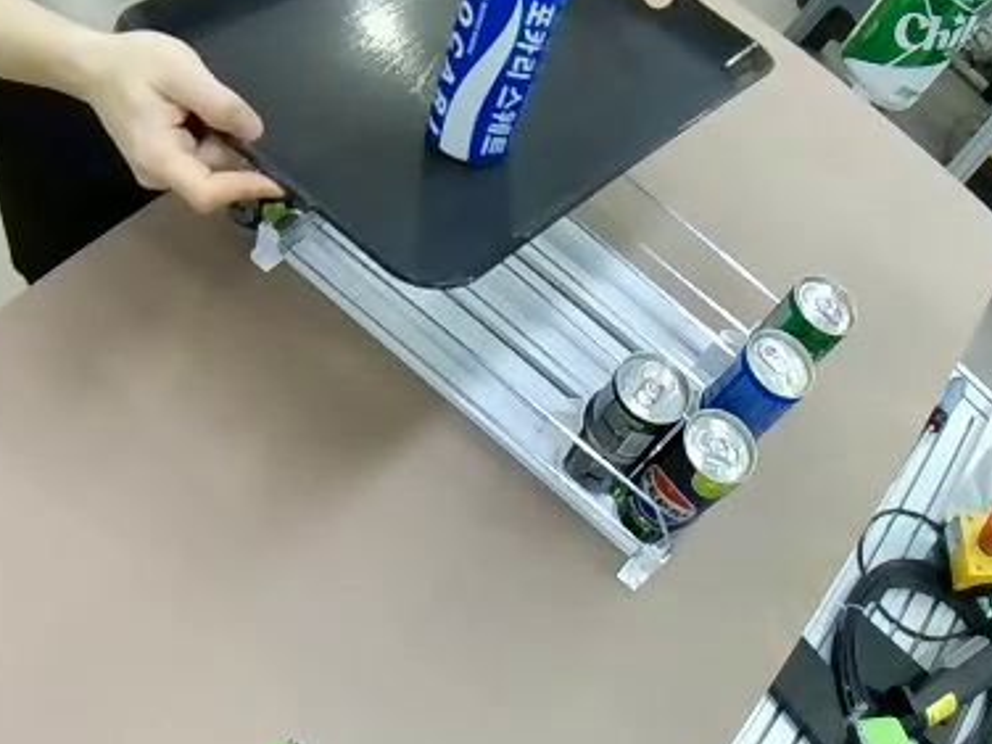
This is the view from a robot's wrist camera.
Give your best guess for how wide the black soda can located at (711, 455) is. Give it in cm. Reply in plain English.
Best guess: 5.1 centimeters.
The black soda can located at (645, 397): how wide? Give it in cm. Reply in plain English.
Approximately 5.1 centimeters.
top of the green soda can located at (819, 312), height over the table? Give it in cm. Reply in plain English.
It reaches 14.4 centimeters.
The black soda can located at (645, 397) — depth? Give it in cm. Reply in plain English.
Somewhere near 58.6 centimeters.
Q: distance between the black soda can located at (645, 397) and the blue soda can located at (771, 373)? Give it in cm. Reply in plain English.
Roughly 9.0 centimeters in a straight line.
